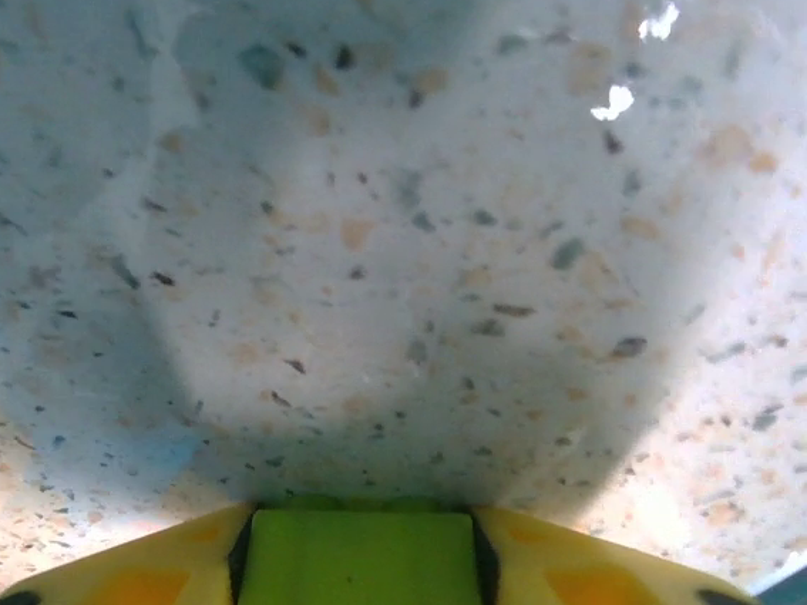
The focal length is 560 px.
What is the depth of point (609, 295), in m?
0.058
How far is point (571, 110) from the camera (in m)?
0.046
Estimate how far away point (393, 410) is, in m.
0.072
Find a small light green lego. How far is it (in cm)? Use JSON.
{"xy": [343, 584], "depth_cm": 7.4}
